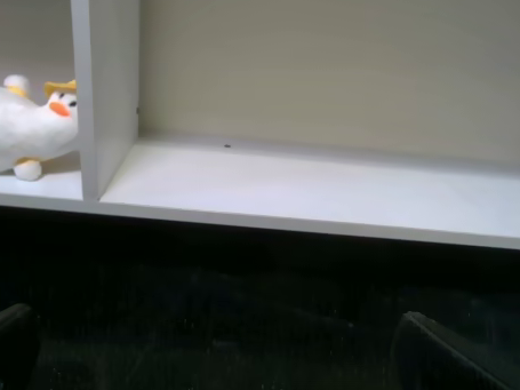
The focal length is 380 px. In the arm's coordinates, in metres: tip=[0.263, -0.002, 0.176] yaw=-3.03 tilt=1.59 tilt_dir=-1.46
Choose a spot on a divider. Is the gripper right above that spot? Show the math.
Divider: at (105, 93)
Spot straight below the gripper: below the picture
Error right in the picture ≈ -0.092 m
Error up in the picture ≈ 0.224 m
Picture right, in the arm's axes = (cos(yaw), sin(yaw)) = (cos(-3.03), sin(-3.03)) = (-0.994, -0.111)
Picture up, in the arm's axes = (-sin(yaw), cos(yaw)) = (0.111, -0.994)
Move = error right × picture right + error up × picture up = -0.092 × (-0.994, -0.111) + 0.224 × (0.111, -0.994) = (0.116, -0.212) m
Target = tip + move = (0.263, -0.002) + (0.116, -0.212) = (0.379, -0.214) m
Length of the move = √(0.116² + (-0.212)²) = 0.242 m
Lined up (within 0.02 m)? 0.242 ≥ 0.02, so no
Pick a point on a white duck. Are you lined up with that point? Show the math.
White duck: at (7, 126)
Spot straight below the gripper: below the picture
Error right in the picture ≈ -0.171 m
Error up in the picture ≈ 0.216 m
Picture right, in the arm's axes = (cos(yaw), sin(yaw)) = (cos(-3.03), sin(-3.03)) = (-0.994, -0.111)
Picture up, in the arm's axes = (-sin(yaw), cos(yaw)) = (0.111, -0.994)
Move = error right × picture right + error up × picture up = -0.171 × (-0.994, -0.111) + 0.216 × (0.111, -0.994) = (0.194, -0.196) m
Target = tip + move = (0.263, -0.002) + (0.194, -0.196) = (0.457, -0.198) m
Length of the move = √(0.194² + (-0.196)²) = 0.276 m
Lined up (within 0.02 m)? 0.276 ≥ 0.02, so no
